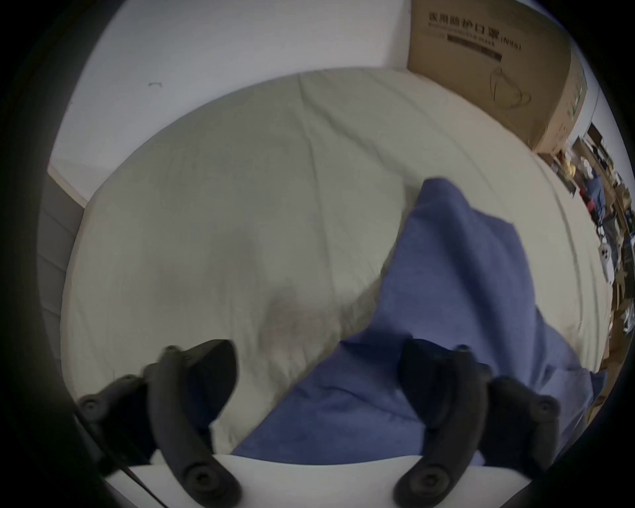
farther object (pixel (x=412, y=253) | pixel (x=188, y=131))	Pixel (x=188, y=131).
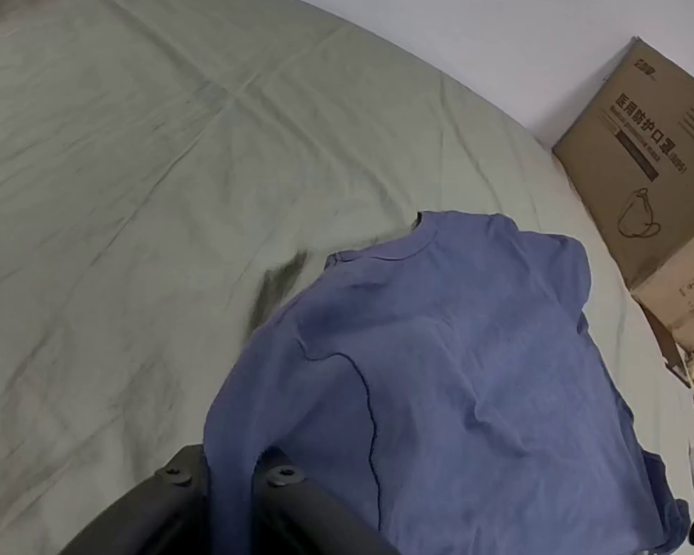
farther object (pixel (x=296, y=268) | pixel (x=192, y=16))	Pixel (x=192, y=16).
